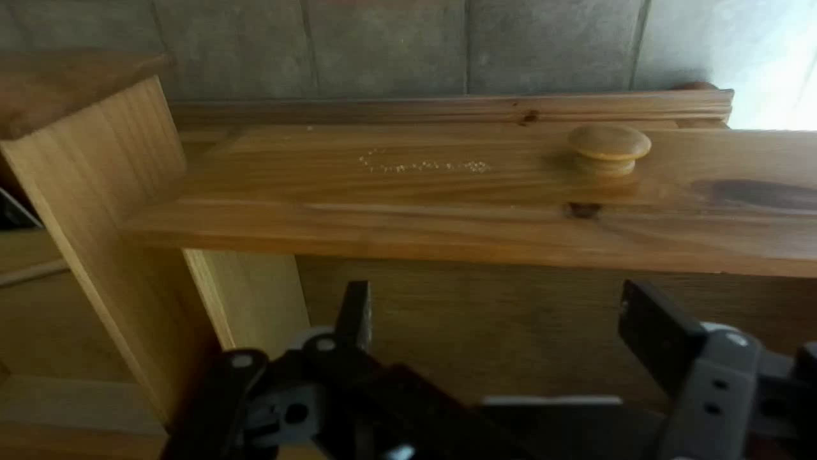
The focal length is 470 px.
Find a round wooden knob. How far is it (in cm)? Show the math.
Position in the image: (608, 144)
Edge pixels: (576, 150), (648, 150)
Size in the image = 648 - 576 = 72 px
Physical size ≈ 3.8 cm
Depth = focal length * physical size / size in the image = 470 * 3.8 / 72 = 24.8 cm
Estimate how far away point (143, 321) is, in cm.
35.7
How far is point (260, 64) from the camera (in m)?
0.954
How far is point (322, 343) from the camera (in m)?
0.116
